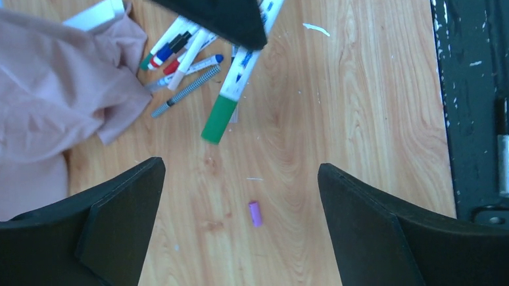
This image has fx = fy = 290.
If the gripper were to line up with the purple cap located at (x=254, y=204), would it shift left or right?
right
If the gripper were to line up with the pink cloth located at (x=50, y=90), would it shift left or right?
left
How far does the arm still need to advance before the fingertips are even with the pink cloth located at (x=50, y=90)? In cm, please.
14.3 cm
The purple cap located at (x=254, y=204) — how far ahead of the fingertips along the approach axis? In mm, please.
80 mm
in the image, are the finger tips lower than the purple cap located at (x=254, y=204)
no
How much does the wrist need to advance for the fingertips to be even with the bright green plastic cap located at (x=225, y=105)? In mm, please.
42 mm
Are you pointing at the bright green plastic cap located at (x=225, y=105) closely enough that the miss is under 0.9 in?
yes
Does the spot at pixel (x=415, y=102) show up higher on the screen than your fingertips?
yes
